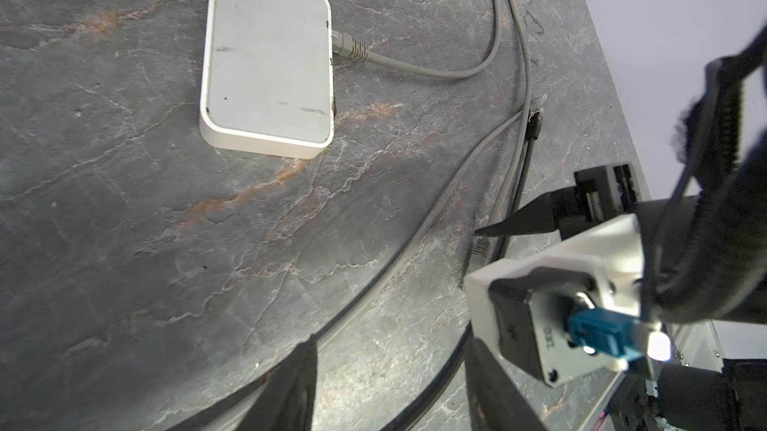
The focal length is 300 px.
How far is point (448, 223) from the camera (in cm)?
24.8
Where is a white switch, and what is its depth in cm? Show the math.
Pixel: (264, 51)
Opposite edges: (204, 49), (331, 60)
Size in pixels = √((331 − 204)² + (60 − 49)²) = 127 px
True size ≈ 7.1 cm
Distance from the camera = focal length × true size ÷ size in pixels = 300 × 7.1 ÷ 127 = 16.8 cm
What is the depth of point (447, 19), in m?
0.308
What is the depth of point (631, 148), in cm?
51.7
